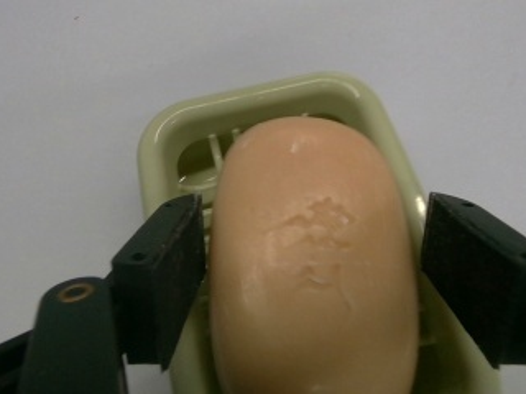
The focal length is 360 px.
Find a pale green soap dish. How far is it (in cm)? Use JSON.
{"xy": [193, 132], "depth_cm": 12.5}
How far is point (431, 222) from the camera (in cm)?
8.8
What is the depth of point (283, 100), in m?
0.13
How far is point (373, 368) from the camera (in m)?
0.07
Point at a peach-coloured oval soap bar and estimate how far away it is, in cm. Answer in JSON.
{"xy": [316, 332], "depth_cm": 7.2}
